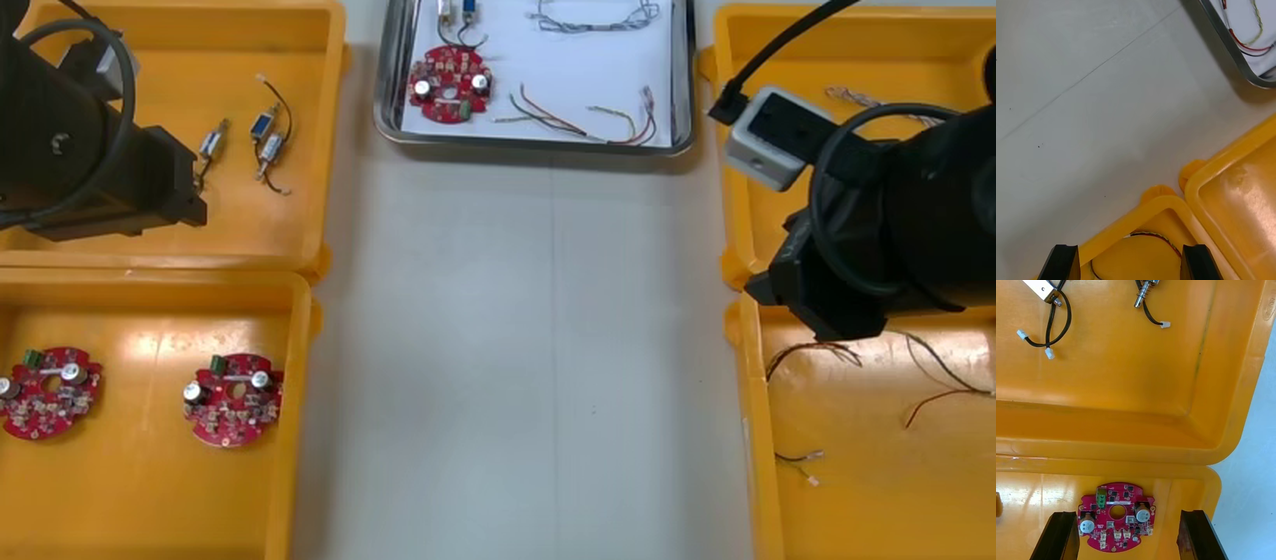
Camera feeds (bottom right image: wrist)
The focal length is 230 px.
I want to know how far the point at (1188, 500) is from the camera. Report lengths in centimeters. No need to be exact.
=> Its depth is about 23 cm.
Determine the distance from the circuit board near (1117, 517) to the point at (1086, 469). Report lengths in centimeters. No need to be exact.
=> Roughly 12 cm in a straight line.
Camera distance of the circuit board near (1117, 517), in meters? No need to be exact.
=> The camera is 0.28 m from the circuit board near (1117, 517).
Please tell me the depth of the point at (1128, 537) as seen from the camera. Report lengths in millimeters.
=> Roughly 279 mm.
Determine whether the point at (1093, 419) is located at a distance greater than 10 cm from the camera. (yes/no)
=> Yes
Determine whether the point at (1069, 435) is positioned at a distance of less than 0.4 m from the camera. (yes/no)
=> Yes
